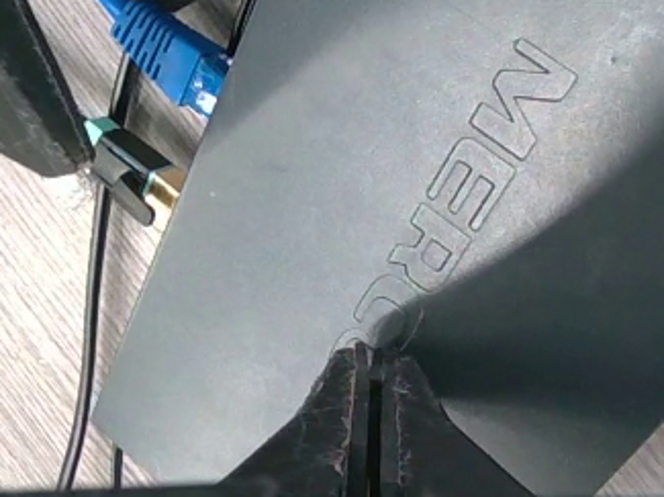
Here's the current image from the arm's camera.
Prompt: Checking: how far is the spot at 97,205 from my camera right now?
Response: 21.0 cm

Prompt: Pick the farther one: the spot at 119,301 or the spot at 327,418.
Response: the spot at 119,301

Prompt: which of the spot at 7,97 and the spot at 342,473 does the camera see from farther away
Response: the spot at 7,97

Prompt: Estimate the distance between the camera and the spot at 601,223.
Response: 12.3 cm

